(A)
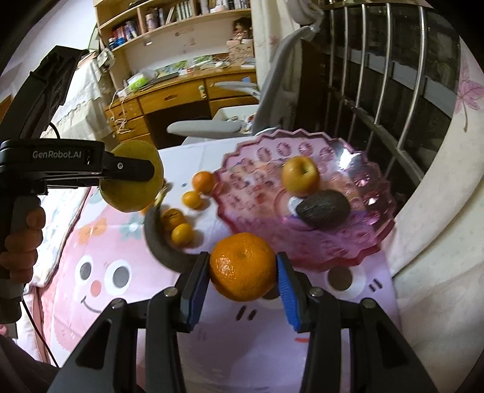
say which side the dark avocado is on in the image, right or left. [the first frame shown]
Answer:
right
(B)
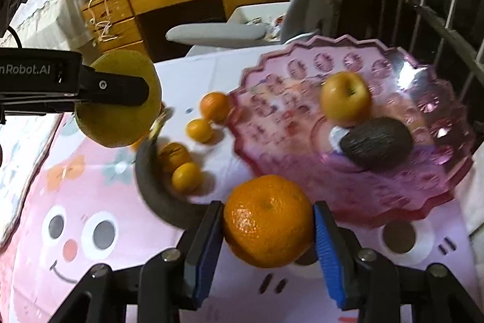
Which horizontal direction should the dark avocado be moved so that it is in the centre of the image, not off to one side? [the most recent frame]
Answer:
left
